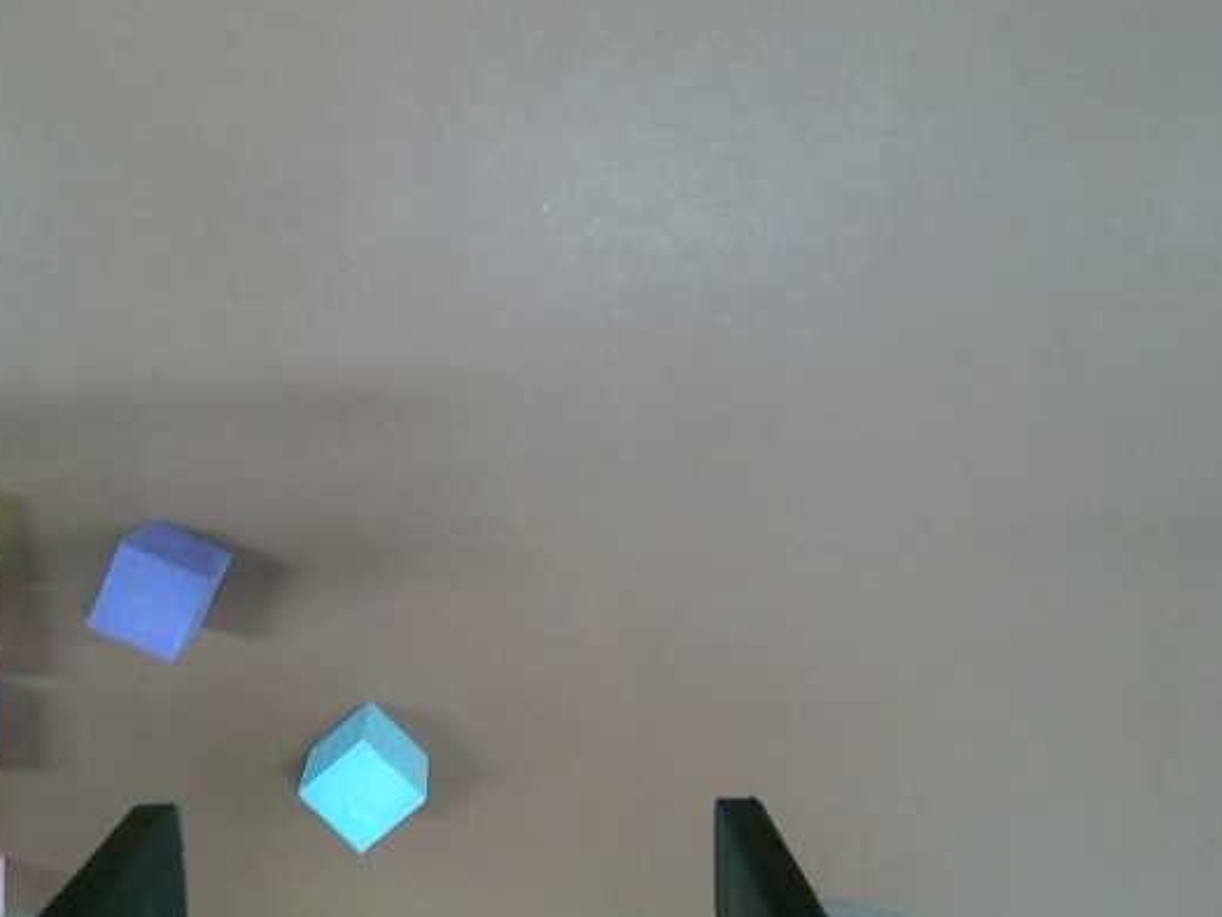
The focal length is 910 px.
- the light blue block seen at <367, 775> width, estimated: 80 mm
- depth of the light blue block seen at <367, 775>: 587 mm
